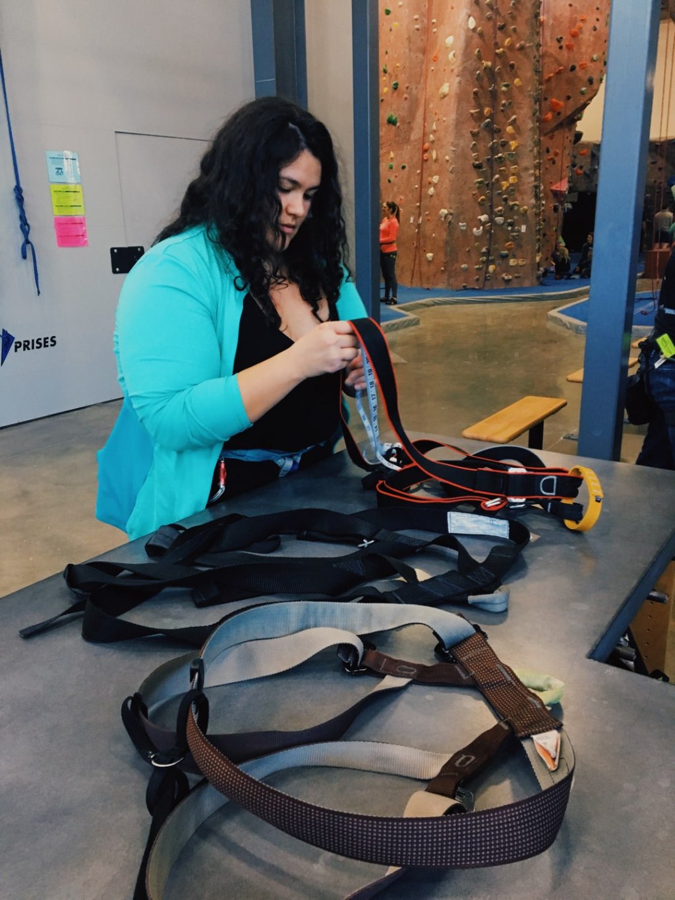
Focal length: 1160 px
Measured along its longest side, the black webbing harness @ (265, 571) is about 2 ft.
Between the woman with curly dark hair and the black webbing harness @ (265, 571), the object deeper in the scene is the woman with curly dark hair.
